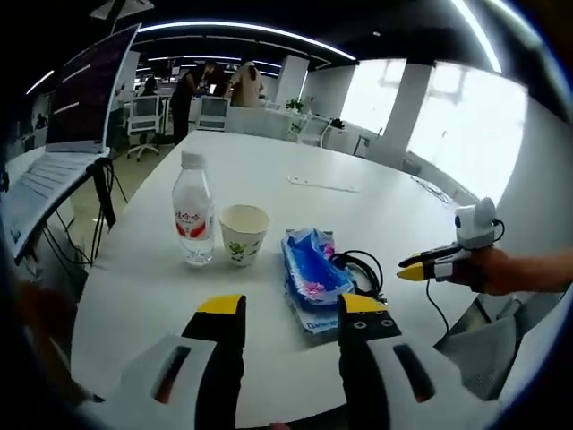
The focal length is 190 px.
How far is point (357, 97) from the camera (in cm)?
363.7
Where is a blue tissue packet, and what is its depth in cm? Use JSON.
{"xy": [315, 282], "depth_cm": 26.1}
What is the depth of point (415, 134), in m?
2.372
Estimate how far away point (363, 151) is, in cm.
314.3
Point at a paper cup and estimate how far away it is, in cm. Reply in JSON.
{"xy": [243, 223], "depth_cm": 29.3}
